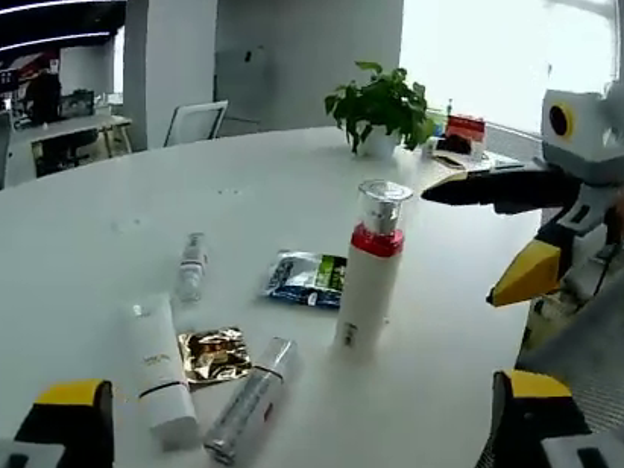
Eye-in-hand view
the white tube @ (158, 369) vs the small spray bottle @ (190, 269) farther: The small spray bottle.
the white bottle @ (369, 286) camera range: 25.4 cm.
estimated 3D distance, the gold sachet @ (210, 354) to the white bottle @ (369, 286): 16.1 cm.
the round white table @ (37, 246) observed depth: 42.4 cm.
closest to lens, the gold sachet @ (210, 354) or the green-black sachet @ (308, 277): The gold sachet.
